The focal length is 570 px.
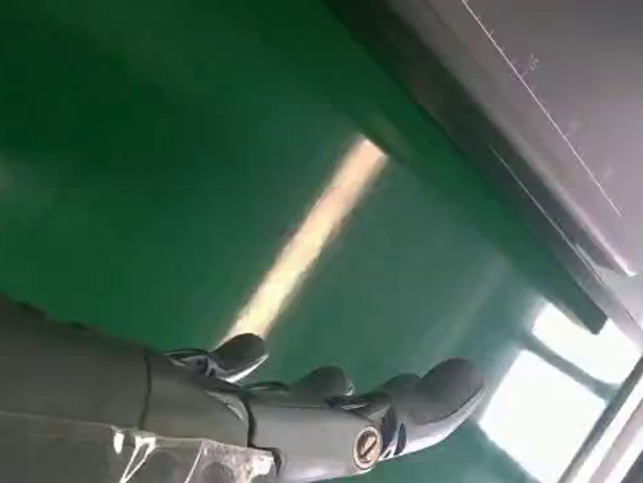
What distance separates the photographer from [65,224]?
0.250 meters

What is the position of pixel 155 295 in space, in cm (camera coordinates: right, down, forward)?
(-8.3, 2.7, 28.7)

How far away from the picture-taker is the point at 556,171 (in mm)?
300

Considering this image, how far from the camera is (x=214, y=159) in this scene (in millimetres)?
278

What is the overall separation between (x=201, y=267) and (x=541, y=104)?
0.615 feet

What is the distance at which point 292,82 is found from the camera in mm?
286

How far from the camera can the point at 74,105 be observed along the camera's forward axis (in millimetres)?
235

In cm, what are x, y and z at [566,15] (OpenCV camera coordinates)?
(11.2, -10.4, 25.6)

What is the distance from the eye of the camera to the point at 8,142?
22.7cm

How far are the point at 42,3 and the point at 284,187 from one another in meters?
0.139

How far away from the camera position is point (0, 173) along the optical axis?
230 millimetres

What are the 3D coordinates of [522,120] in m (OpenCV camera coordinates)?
(0.097, -0.058, 0.271)

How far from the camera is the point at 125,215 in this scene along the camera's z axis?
264mm

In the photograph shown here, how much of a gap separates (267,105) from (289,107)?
13 mm

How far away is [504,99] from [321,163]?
0.336 feet

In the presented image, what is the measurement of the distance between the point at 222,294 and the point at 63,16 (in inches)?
6.01

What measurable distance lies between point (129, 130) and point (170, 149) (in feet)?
0.067

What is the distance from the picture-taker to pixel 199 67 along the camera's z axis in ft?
0.843
